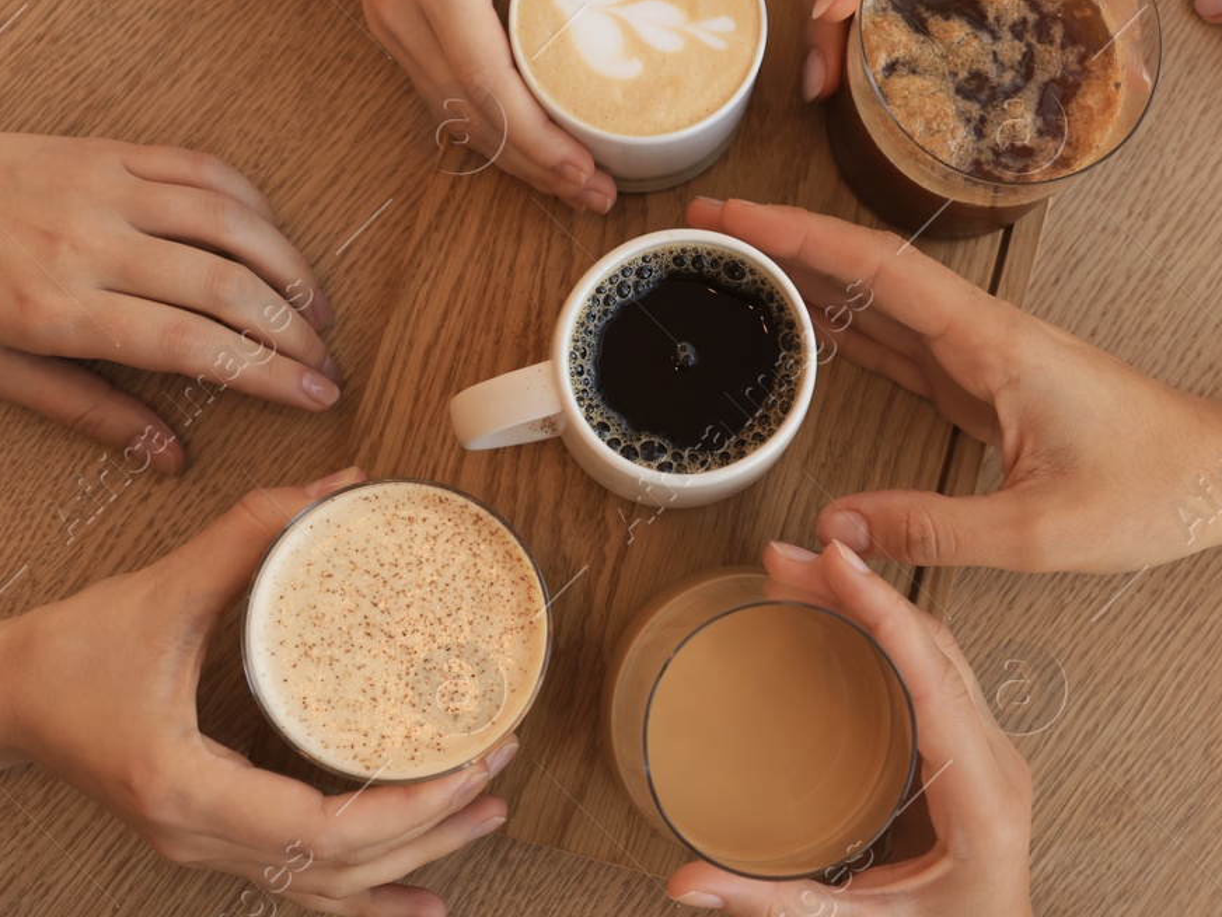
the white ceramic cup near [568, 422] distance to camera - 39.9 cm
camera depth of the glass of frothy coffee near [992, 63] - 44.5 cm
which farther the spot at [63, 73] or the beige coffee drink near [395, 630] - The spot at [63, 73]
